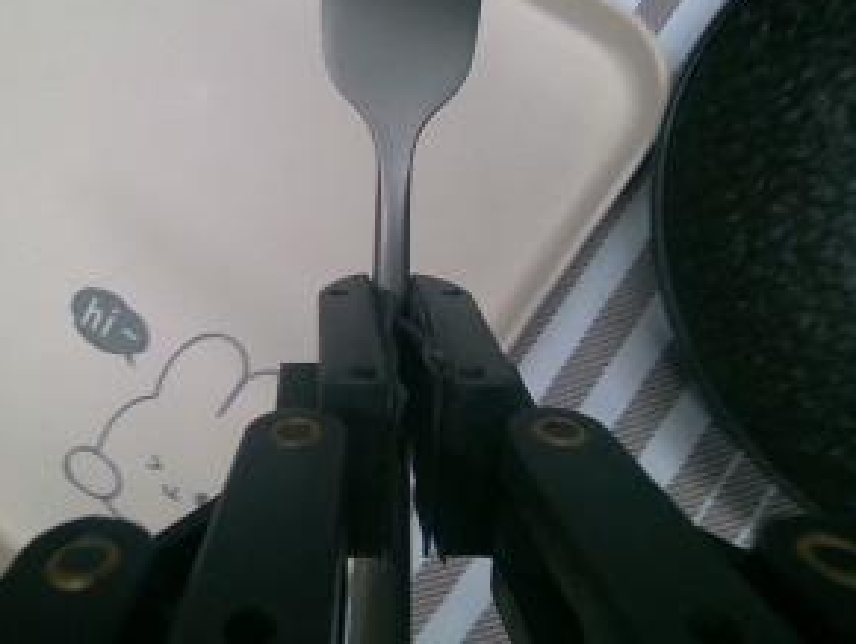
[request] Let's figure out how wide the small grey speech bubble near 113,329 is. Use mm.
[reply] ~17 mm
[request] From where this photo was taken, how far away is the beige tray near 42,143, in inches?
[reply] ~9.3 in
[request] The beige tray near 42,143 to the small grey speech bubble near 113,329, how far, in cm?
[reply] ~7.6 cm
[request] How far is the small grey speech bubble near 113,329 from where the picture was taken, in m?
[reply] ~0.223 m
